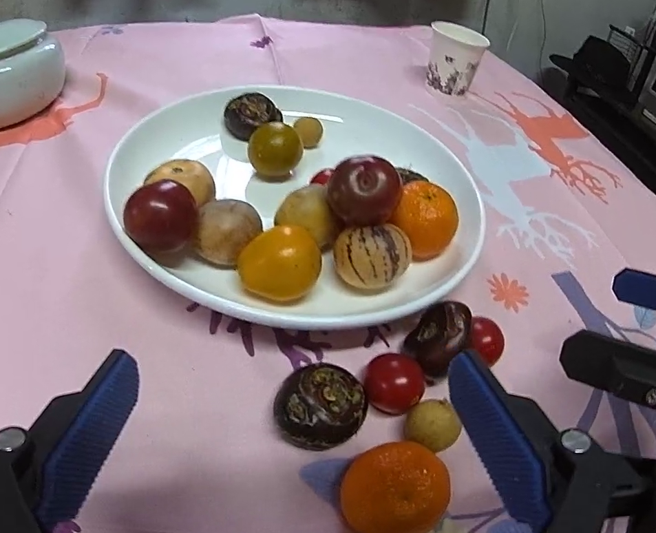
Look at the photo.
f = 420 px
<question>How far from the camera would you say point 407,494 is, in centimetres?</question>
<answer>14.5</answer>
<question>How far is point 407,494 away from point 11,72, in centimetres?</question>
<answer>43.0</answer>
<question>Is it point 632,357 or point 11,72 that's farther from the camera?</question>
<answer>point 11,72</answer>
<question>Give the 3D distance separating point 32,256 and point 215,436. (in centimetres)</question>
<answer>16.0</answer>
<question>please estimate depth for point 620,70
(in centimetres)</question>
<answer>100.7</answer>
